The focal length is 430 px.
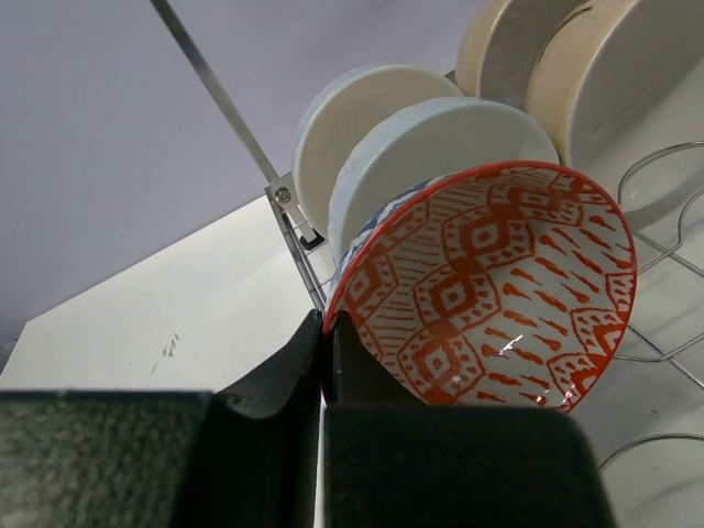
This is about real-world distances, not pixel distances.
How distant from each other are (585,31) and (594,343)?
14.1 cm

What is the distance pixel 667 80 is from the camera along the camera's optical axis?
0.733 ft

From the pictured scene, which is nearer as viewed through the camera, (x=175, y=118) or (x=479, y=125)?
(x=479, y=125)

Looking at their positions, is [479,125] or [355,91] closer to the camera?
[479,125]

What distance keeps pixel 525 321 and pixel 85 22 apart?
0.424 metres

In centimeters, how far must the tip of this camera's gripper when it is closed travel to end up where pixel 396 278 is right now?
3.6

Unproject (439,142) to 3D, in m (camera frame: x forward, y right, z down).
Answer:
(0.186, 0.038, -0.054)

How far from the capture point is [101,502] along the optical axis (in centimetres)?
3.0

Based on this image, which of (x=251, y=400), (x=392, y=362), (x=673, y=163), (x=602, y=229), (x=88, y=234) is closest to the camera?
(x=251, y=400)

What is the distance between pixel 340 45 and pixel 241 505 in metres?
0.448

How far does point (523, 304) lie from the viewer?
18.0 cm

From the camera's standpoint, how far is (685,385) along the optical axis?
0.661 feet

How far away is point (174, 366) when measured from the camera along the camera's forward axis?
1.207 feet

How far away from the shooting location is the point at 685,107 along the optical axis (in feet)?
0.759

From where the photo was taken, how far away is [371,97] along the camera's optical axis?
9.49 inches

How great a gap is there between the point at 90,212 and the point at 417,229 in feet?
1.454

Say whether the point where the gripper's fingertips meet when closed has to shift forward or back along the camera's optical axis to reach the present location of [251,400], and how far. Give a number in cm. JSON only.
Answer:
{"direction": "back", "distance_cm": 7.6}

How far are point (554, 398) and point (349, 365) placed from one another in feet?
0.384

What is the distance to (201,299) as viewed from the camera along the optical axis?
41.6cm

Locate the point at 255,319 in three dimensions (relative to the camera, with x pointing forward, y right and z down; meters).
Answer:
(0.364, -0.080, 0.044)

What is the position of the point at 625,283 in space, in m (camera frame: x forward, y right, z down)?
(0.157, 0.101, 0.006)

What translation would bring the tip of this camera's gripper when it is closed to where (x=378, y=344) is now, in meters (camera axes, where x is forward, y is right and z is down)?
(0.024, 0.017, 0.014)

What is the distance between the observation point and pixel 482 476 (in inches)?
1.22

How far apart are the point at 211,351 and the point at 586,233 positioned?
299 mm

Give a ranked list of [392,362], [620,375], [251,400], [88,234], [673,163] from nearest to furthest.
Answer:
1. [251,400]
2. [392,362]
3. [620,375]
4. [673,163]
5. [88,234]

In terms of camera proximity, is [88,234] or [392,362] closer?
[392,362]

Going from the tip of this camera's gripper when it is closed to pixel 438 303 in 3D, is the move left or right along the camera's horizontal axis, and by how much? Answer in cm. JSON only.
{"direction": "right", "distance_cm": 4.3}
